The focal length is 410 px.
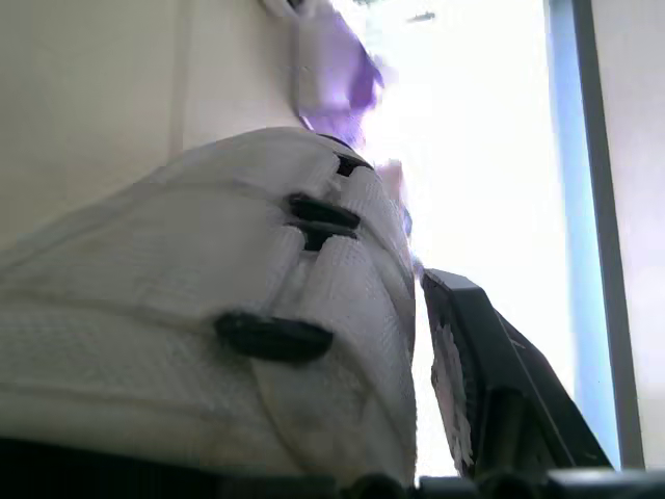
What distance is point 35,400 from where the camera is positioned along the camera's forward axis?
0.215 feet

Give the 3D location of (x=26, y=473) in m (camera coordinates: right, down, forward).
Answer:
(-0.038, 0.028, 0.050)

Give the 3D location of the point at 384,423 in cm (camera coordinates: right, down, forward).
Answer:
(0.8, 2.8, 6.5)

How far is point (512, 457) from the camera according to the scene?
0.062 meters

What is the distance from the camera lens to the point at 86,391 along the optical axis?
67mm

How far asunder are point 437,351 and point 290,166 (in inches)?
2.16

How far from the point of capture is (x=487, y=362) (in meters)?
0.063

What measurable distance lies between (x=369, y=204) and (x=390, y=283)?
0.071ft

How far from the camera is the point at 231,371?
0.207 ft

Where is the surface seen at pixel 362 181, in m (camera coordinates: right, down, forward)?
(0.007, -0.017, 0.100)

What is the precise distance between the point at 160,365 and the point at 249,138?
70 millimetres

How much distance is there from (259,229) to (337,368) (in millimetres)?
33

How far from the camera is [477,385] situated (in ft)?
0.204

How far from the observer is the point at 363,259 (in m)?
0.077

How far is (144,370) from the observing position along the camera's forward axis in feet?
0.220

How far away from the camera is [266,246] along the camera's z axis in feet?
0.248
